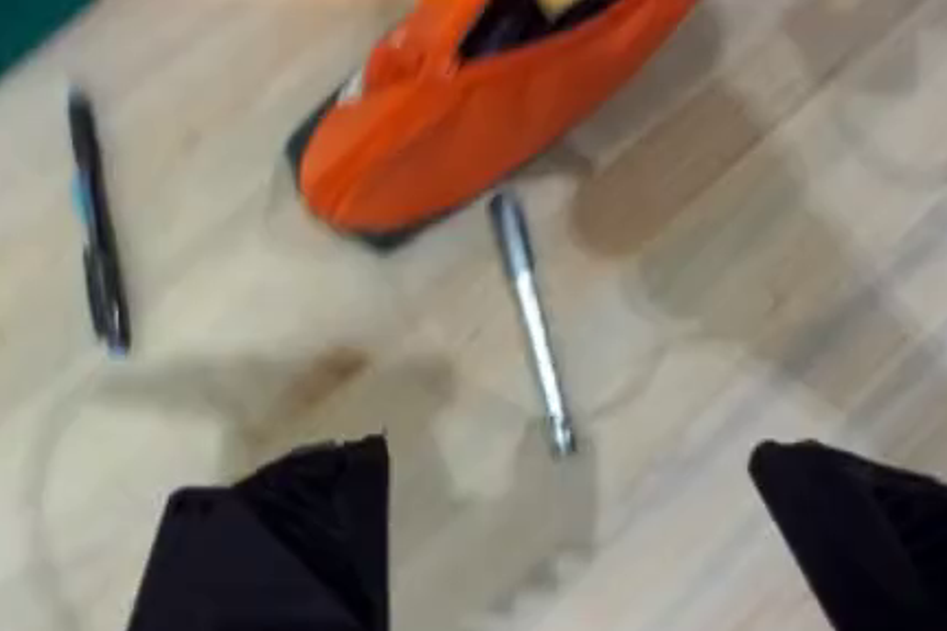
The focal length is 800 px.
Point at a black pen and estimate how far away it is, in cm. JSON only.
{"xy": [101, 248], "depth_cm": 38.7}
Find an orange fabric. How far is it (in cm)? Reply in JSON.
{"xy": [448, 123], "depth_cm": 33.9}
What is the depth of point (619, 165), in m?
0.433
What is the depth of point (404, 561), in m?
0.404
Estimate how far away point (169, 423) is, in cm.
39.2
